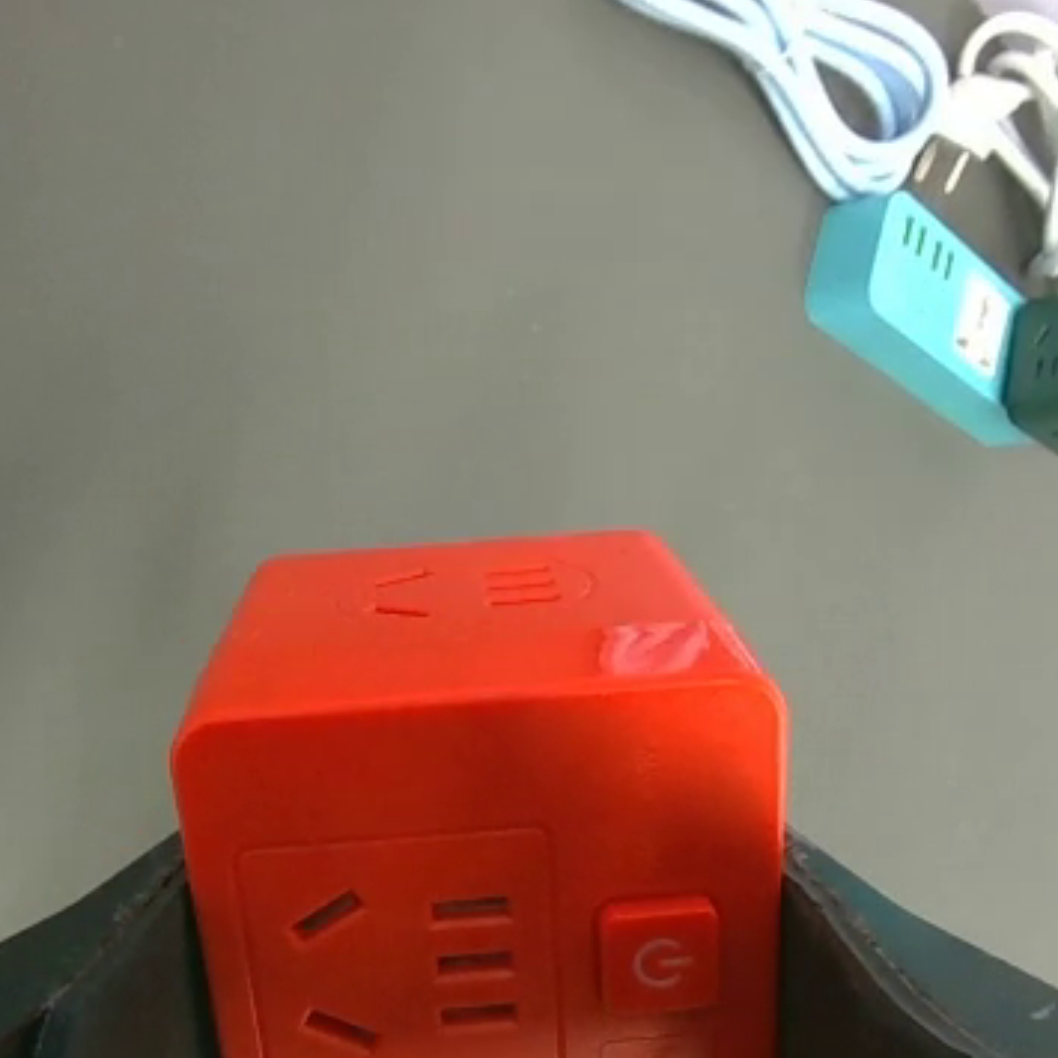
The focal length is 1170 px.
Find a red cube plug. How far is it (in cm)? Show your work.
Pixel: (481, 773)
Edges: (191, 886), (782, 841)
Size in pixels = sqrt((782 - 191)^2 + (886 - 841)^2) = 593 px
Real size: about 5.7 cm
Depth = focal length * real size / size in pixels = 1170 * 5.7 / 593 = 11.2 cm
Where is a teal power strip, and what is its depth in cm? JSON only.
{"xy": [904, 296], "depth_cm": 45.1}
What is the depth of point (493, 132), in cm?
36.0
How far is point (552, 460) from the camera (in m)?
0.391
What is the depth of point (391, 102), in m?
0.337
